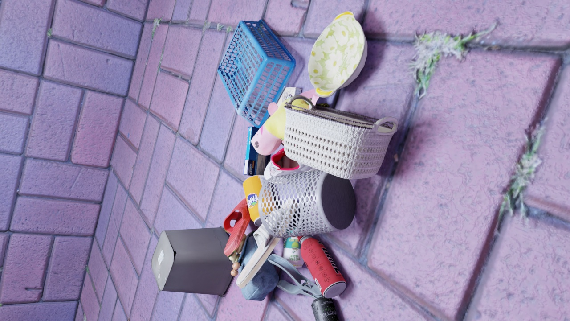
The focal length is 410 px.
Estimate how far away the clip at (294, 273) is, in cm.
102.8
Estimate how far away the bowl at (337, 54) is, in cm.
103.0
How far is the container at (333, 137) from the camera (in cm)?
91.3
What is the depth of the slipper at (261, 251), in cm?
109.3
